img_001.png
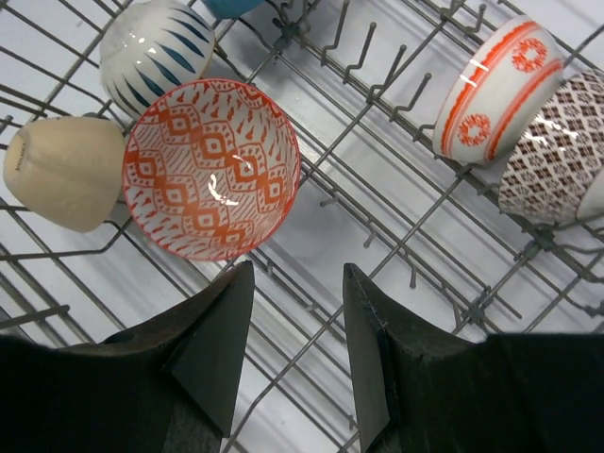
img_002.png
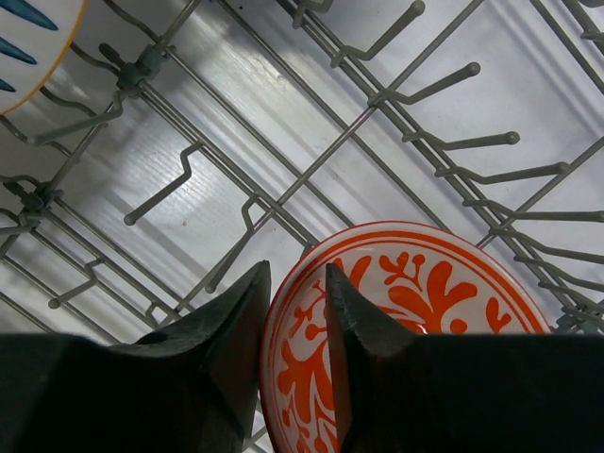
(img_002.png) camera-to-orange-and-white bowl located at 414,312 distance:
15.2 cm.
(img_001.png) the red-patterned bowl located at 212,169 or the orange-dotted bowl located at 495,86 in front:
The orange-dotted bowl.
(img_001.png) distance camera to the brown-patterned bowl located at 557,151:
23.7 cm.
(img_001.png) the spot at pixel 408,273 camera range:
36.3 cm.
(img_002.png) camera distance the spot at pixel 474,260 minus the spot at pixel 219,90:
-8.9 cm.
